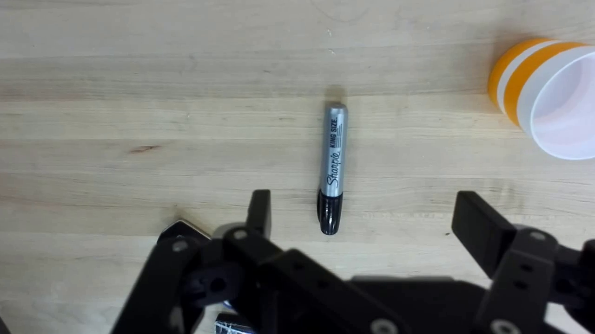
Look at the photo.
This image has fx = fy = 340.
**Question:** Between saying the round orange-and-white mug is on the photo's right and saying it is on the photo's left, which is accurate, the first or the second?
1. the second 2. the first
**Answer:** 2

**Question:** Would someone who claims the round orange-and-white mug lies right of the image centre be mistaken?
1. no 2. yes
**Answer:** 1

